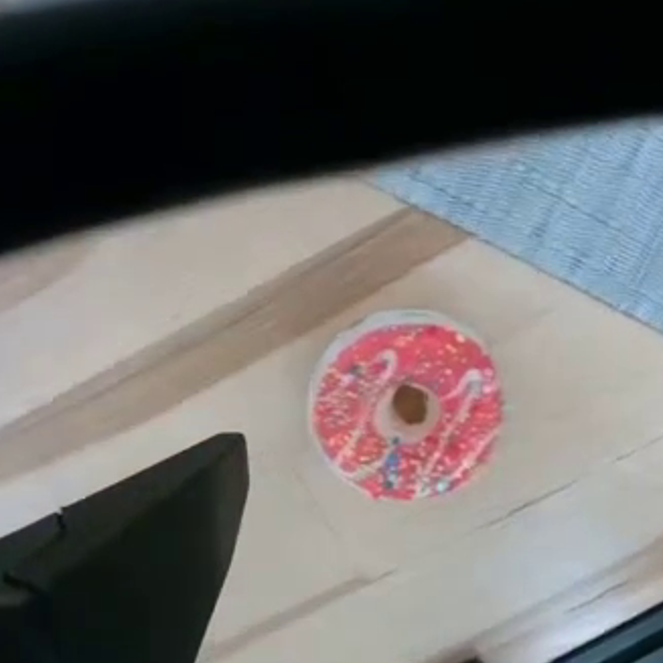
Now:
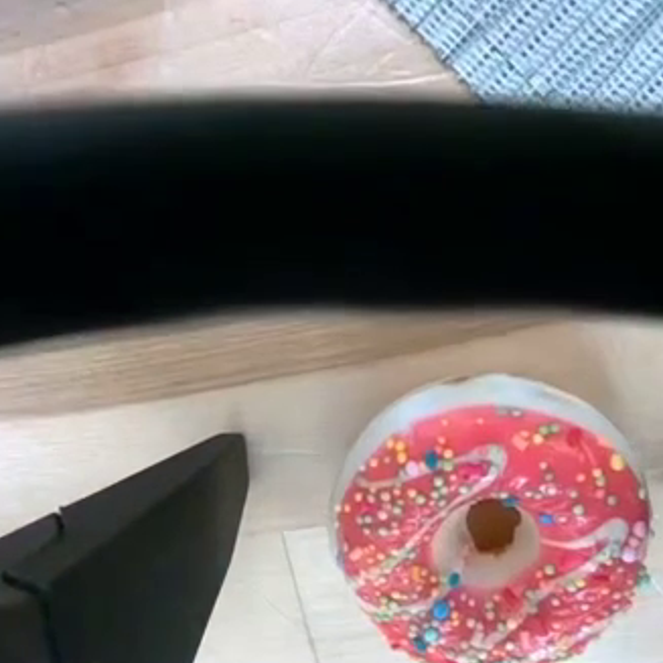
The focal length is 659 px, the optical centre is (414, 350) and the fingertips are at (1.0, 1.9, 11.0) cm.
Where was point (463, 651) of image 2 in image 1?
[414, 480]
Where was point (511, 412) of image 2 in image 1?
[391, 328]
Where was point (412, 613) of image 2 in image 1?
[376, 467]
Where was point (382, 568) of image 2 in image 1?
[349, 445]
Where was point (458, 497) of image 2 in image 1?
[377, 387]
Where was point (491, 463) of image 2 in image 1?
[388, 360]
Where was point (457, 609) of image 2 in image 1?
[402, 457]
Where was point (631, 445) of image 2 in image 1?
[468, 326]
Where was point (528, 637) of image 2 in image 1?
[449, 459]
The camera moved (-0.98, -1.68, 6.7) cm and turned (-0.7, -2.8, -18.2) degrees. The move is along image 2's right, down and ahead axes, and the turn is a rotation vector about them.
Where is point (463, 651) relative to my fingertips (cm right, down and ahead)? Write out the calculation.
In image 1: (414, 480)
Lens distortion: small
With the camera's turn undone = (414, 480) rotated by (0.7, 2.8, 18.2) degrees = (406, 470)
Parallax in y = 470 − 651 = -181 px
Pixels from centre = 470 − 350 = 120 px
Depth = (focal length × move down − pixels from centre × move ahead) / parallax = (659 × (-1.68) − 120 × 6.7) / (-181) = (-1107.12 − 804) / (-181) = -1911.12 / (-181) = 10.6 cm
Right of the camera = (x − centre x) × depth / focal length = (463 − 414) × 10.6 / 659 = 0.8 cm
Down from the camera = (y − centre y) × depth / focal length = (651 − 350) × 10.6 / 659 = 4.8 cm
Offset = (right, down, depth) − fingertips = (0.8, 4.8, 10.6) − (1.0, 1.9, 11.0) = (-0.2, 2.9, -0.4) cm
Between the fingers? no
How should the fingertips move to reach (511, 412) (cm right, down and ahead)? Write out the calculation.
In image 1: (391, 328)
Lens distortion: small
With the camera's turn undone = (391, 328) rotated by (0.7, 2.8, 18.2) degrees = (432, 319)
Parallax in y = 319 − 412 = -93 px
Pixels from centre = 319 − 350 = -31 px
Depth = (focal length × move down − pixels from centre × move ahead) / parallax = (659 × (-1.68) − (-31) × 6.7) / (-93) = (-1107.12 − (-207.7)) / (-93) = -899.42 / (-93) = 9.7 cm
Right of the camera = (x − centre x) × depth / focal length = (511 − 414) × 9.7 / 659 = 1.4 cm
Down from the camera = (y − centre y) × depth / focal length = (412 − 350) × 9.7 / 659 = 0.9 cm
Offset = (right, down, depth) − fingertips = (1.4, 0.9, 9.7) − (1.0, 1.9, 11.0) = (0.4, -1.0, -1.3) cm
Between the fingers? maybe
